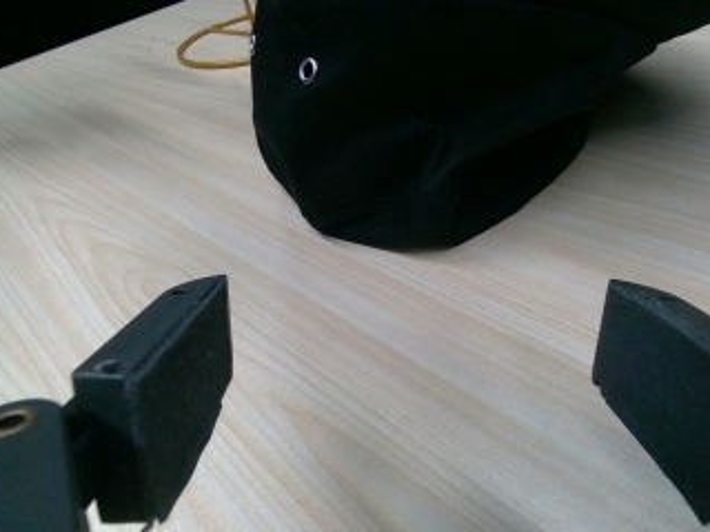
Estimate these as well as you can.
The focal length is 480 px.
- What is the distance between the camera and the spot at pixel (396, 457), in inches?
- About 5.5 in.
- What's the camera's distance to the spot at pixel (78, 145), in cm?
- The depth is 35.3 cm.
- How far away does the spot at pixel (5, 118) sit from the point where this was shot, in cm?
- I'd say 42.7 cm.
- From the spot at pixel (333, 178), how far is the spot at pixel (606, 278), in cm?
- I'd say 11.0 cm.
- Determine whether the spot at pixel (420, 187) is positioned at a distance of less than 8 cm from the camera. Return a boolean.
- False
